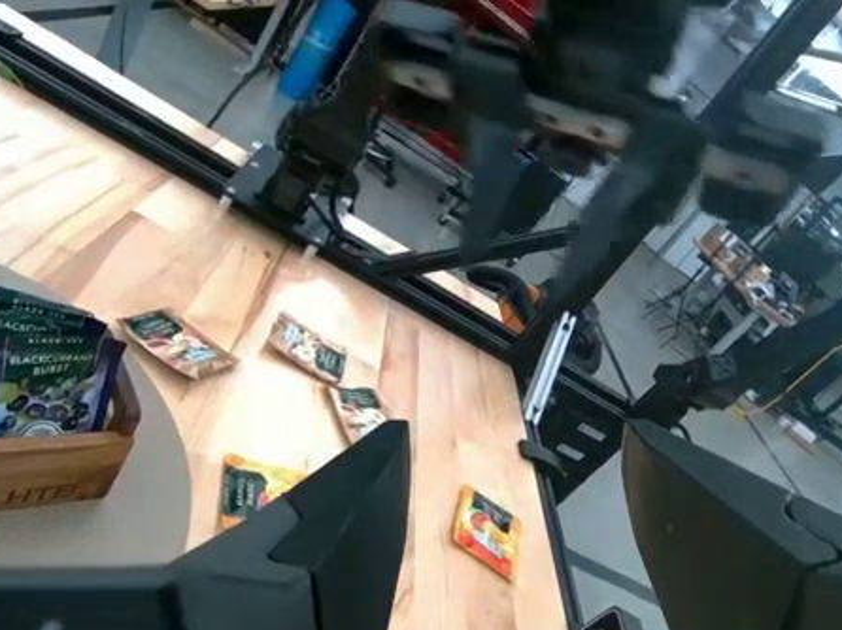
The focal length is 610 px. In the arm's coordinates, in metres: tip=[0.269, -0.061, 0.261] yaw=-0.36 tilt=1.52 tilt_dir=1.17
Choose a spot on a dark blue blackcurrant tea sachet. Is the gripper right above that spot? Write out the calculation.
Dark blue blackcurrant tea sachet: at (25, 355)
Where the gripper would land: below the picture
Gap right in the picture ~ -0.143 m
Gap up in the picture ~ 0.168 m
Picture right, in the arm's axes = (cos(yaw), sin(yaw)) = (cos(-0.36), sin(-0.36)) = (0.936, -0.352)
Picture up, in the arm's axes = (-sin(yaw), cos(yaw)) = (0.352, 0.936)
Move = gap right * picture right + gap up * picture up = -0.143 * (0.936, -0.352) + 0.168 * (0.352, 0.936) = (-0.075, 0.208) m
New position = tip + move = (0.269, -0.061) + (-0.075, 0.208) = (0.194, 0.147) m
Distance to move = sqrt((-0.075)**2 + 0.208**2) = 0.221 m
Lined up (within 0.02 m)? 0.221 >= 0.02, so no
